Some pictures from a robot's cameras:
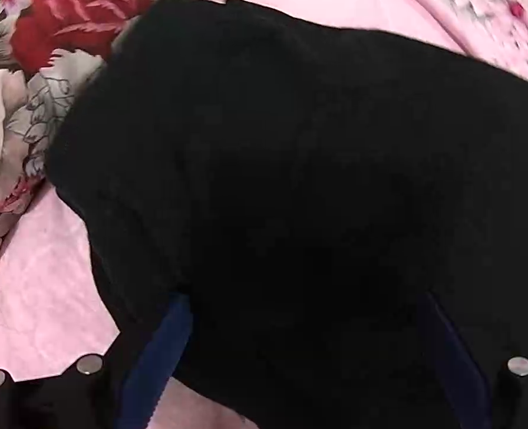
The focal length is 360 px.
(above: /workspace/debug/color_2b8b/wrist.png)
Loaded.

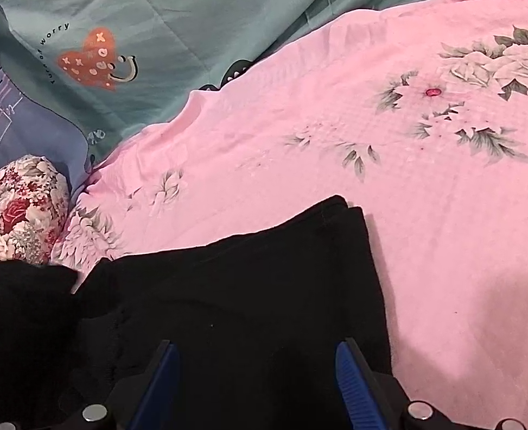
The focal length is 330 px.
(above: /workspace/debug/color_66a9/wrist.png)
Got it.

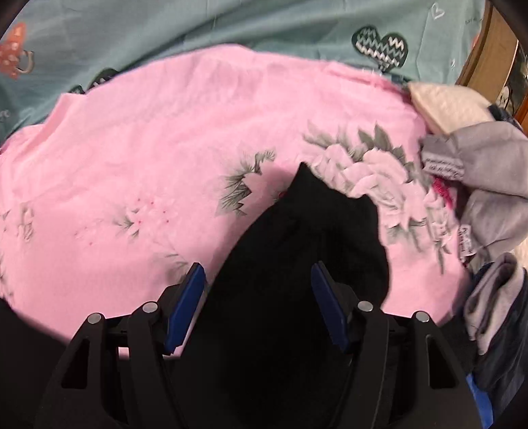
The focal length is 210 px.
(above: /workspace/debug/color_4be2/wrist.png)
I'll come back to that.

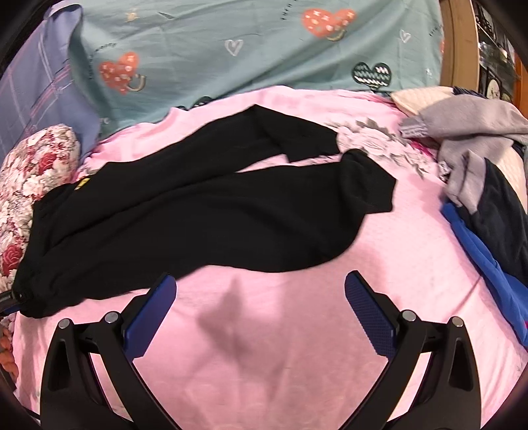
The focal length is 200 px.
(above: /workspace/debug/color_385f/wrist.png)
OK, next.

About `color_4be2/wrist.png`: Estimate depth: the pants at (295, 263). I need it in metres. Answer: 0.139
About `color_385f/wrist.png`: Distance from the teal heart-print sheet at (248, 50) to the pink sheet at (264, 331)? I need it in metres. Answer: 0.573
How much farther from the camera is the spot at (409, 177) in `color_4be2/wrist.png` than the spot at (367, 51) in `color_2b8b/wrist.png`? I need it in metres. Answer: 0.039
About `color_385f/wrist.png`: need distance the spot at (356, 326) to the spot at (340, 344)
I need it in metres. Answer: 0.022
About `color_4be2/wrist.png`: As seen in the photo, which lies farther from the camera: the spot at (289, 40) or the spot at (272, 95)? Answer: spot at (289, 40)
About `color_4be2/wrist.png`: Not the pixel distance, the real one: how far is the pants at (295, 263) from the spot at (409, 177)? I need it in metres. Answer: 0.187
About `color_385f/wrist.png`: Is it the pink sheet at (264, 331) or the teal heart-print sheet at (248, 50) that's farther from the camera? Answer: teal heart-print sheet
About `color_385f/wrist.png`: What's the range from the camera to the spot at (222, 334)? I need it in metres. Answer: 0.157
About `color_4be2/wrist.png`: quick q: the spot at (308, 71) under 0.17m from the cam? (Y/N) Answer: N
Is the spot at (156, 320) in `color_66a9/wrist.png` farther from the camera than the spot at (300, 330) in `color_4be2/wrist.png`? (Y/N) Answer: Y
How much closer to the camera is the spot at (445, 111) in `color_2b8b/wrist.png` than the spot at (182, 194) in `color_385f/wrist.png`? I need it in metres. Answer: 0.120
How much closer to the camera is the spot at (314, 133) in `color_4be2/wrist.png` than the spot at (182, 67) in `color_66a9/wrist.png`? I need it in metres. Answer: 0.344
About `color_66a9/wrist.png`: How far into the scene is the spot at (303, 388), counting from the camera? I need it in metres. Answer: 0.149
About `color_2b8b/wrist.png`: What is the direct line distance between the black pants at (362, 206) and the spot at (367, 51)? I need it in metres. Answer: 0.088
